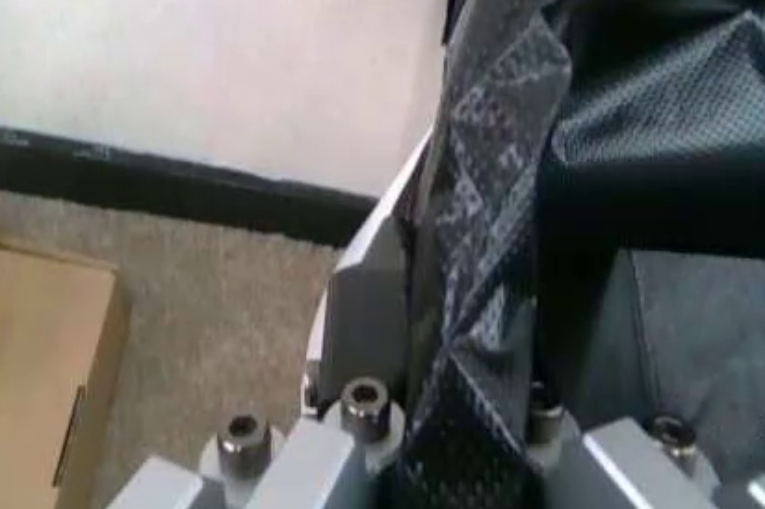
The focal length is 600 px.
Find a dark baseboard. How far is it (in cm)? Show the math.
Pixel: (25, 162)
Edges: (64, 198), (73, 141)
Span in the image = √((73 − 64)² + (198 − 141)²) = 58 px
True span ≈ 4.3 cm
Distance = focal length × true span / span in the image = 600 × 4.3 / 58 = 44.5 cm
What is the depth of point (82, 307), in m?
0.396
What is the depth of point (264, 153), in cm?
47.2
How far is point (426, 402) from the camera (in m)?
0.086
